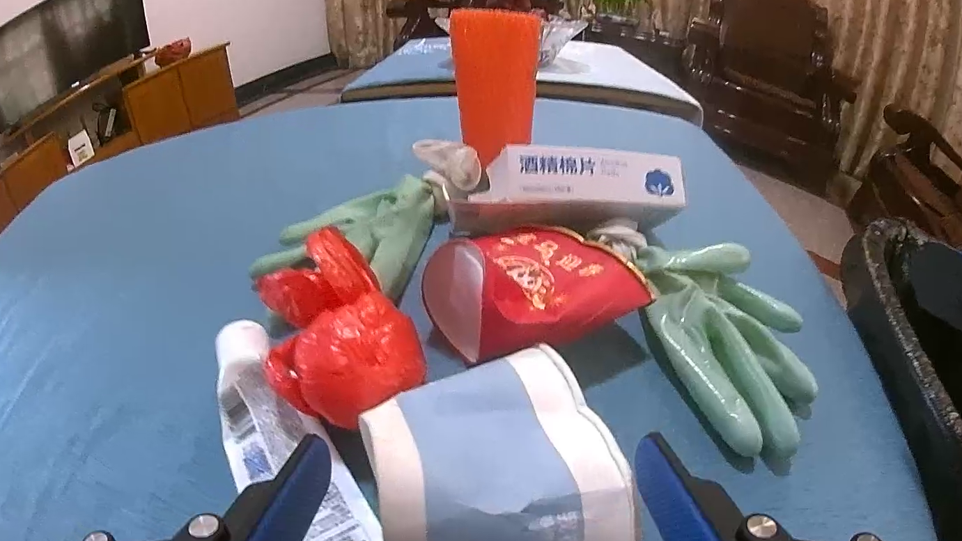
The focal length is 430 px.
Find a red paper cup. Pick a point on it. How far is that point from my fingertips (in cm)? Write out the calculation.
Where the fingertips would meet: at (483, 440), depth ≈ 13.1 cm
Red paper cup: at (537, 296), depth ≈ 16.0 cm
Ahead = object depth - fingertip depth = 16.0 - 13.1 = 2.9 cm
Right of the fingertips ≈ 2.0 cm
Down from the fingertips ≈ -4.7 cm
Total distance = √(ahead² + right² + down²) = √(2.9² + 2.0² + (-4.7)²) = 5.9 cm
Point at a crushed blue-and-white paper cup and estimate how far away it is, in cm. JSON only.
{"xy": [501, 464], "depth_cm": 11.3}
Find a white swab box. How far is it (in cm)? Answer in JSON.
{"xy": [586, 178], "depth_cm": 20.4}
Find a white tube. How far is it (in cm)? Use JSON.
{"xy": [261, 437], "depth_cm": 15.2}
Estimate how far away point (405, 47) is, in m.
0.855
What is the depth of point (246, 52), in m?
2.386
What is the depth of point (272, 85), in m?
2.756
